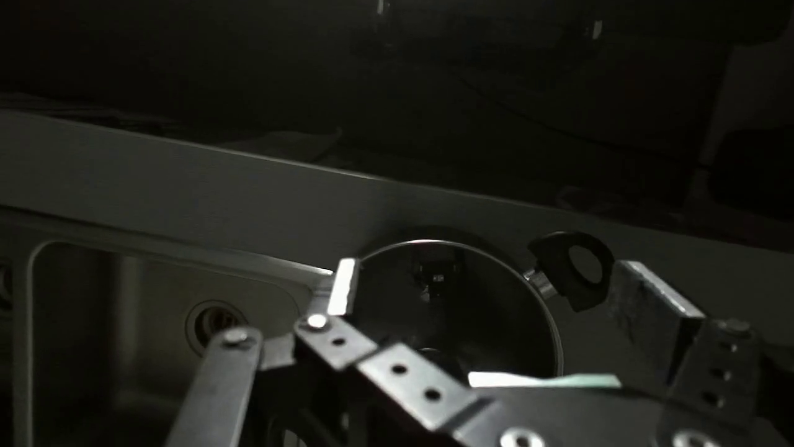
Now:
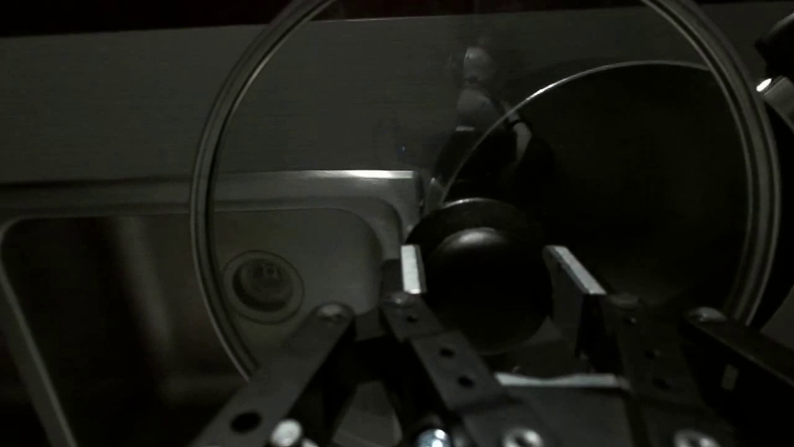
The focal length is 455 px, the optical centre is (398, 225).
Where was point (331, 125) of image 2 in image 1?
[286, 228]
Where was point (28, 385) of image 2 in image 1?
[9, 365]
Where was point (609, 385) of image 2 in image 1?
on the gripper
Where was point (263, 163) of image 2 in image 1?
[234, 242]
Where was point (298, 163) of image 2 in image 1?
[257, 248]
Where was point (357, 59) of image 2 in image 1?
[312, 191]
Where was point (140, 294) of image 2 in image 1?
[122, 312]
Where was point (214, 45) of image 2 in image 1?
[223, 161]
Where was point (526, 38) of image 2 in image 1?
[425, 204]
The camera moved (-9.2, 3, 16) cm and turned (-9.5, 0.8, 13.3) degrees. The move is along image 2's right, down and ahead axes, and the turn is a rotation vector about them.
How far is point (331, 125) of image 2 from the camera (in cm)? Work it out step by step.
Same point in image 1: (286, 228)
Lens distortion: small
Corrected for the turn = (286, 228) rotated by (9.5, -0.8, -13.3) degrees = (273, 179)
Parallax in x = 273 − 331 = -58 px
Pixels from centre = 273 − 398 = -125 px
Depth = (focal length × move right − pixels from centre × move ahead) / parallax = (455 × (-9.2) − (-125) × 16) / (-58) = (-4186 − (-2000)) / (-58) = -2186 / (-58) = 37.7 cm
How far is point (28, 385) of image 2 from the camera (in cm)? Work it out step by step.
Same point in image 1: (9, 365)
Lens distortion: small
Corrected for the turn = (9, 365) rotated by (9.5, -0.8, -13.3) degrees = (51, 369)
Parallax in x = 51 − 28 = 23 px
Pixels from centre = 51 − 398 = -347 px
Depth = (focal length × move right − pixels from centre × move ahead) / parallax = (455 × (-9.2) − (-347) × 16) / 23 = (-4186 − (-5552)) / 23 = 1366 / 23 = 59.4 cm
